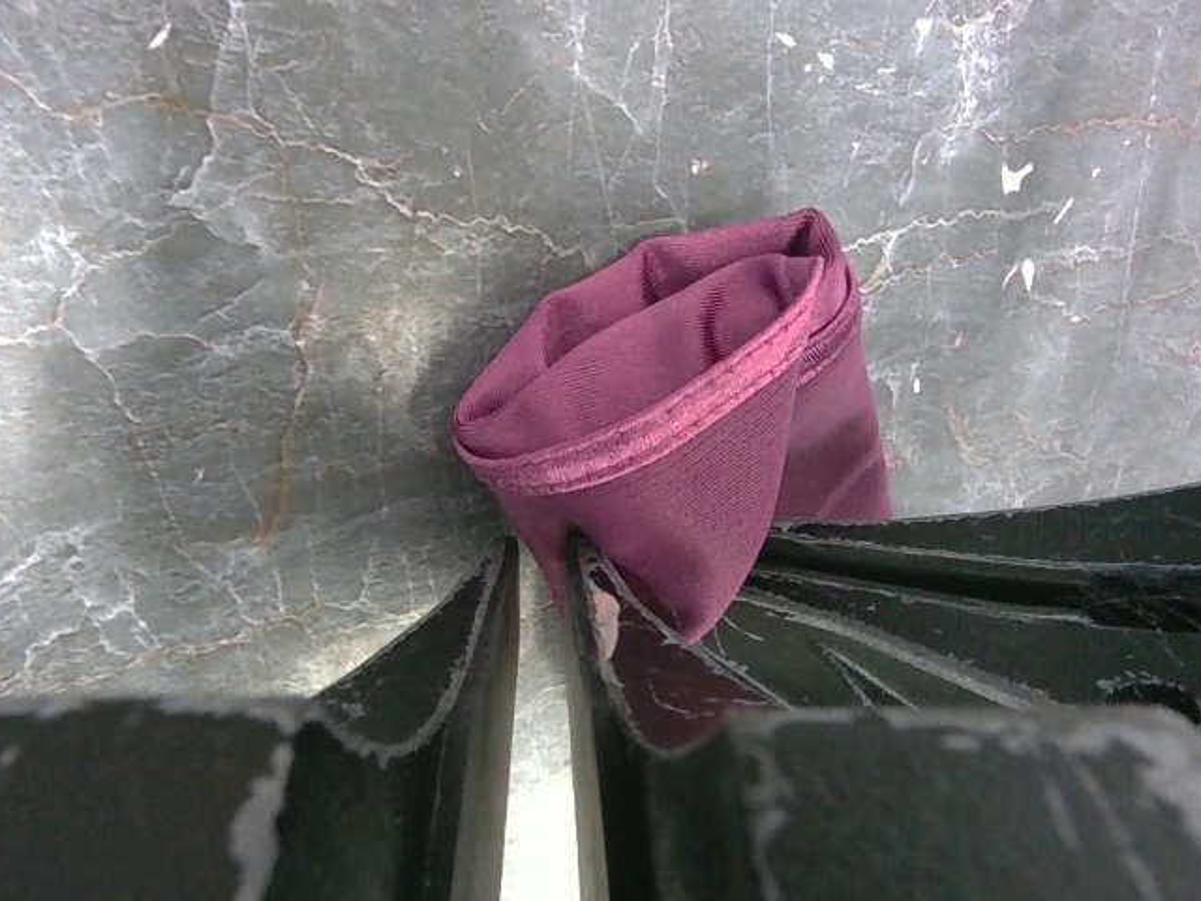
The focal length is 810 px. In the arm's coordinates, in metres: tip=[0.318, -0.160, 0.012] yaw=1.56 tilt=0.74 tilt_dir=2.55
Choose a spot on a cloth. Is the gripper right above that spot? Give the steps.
Cloth: at (665, 423)
Spot straight below the gripper: (536, 554)
Offset right in the picture ≈ 0.010 m
Offset up in the picture ≈ 0.030 m
Picture right, in the arm's axes = (cos(yaw), sin(yaw)) = (cos(1.56), sin(1.56)) = (0.011, 1.000)
Picture up, in the arm's axes = (-sin(yaw), cos(yaw)) = (-1.000, 0.011)
Move = offset right × picture right + offset up × picture up = 0.010 × (0.011, 1.000) + 0.030 × (-1.000, 0.011) = (-0.030, 0.010) m
Goal = tip + move = (0.318, -0.160) + (-0.030, 0.010) = (0.288, -0.150) m
Distance to move = √((-0.030)² + 0.010²) = 0.032 m
Lined up (within 0.02 m)? 0.032 ≥ 0.02, so no
